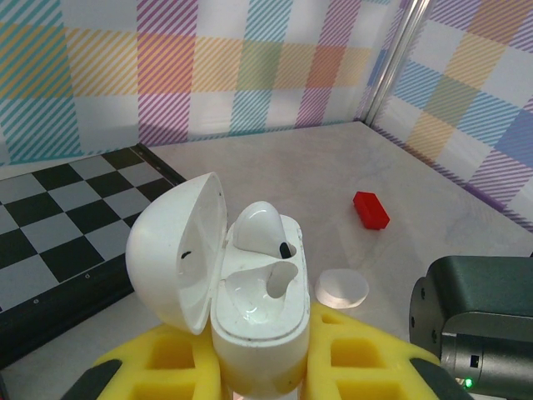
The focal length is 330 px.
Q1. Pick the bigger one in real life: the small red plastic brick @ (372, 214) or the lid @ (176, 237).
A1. The small red plastic brick

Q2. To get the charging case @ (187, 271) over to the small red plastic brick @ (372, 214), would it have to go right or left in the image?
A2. Right

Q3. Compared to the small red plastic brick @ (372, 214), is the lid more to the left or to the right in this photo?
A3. Left

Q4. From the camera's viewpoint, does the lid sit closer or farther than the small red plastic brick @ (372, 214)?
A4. Closer

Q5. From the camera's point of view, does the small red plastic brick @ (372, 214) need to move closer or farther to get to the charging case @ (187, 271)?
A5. Closer

